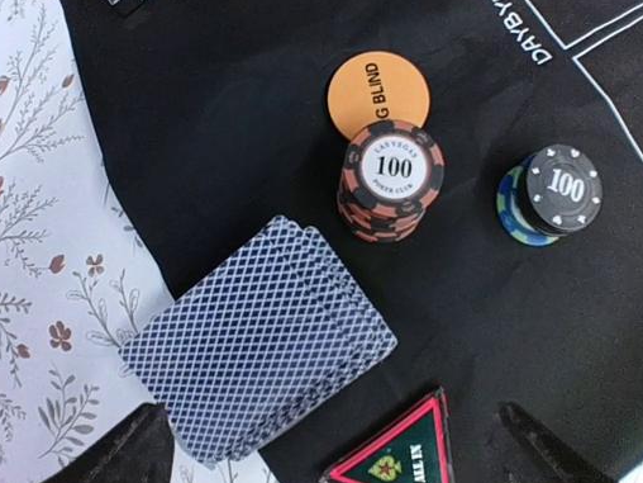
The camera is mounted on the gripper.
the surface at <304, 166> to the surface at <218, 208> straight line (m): 0.045
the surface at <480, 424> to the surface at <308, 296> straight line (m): 0.101
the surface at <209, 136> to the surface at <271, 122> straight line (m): 0.031
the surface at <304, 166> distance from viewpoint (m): 0.198
